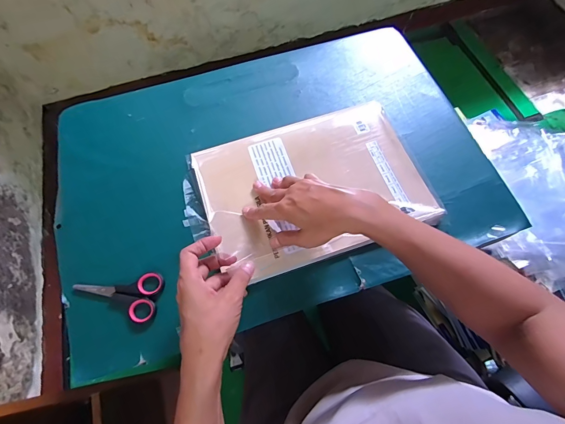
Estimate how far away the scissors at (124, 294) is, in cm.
40.6
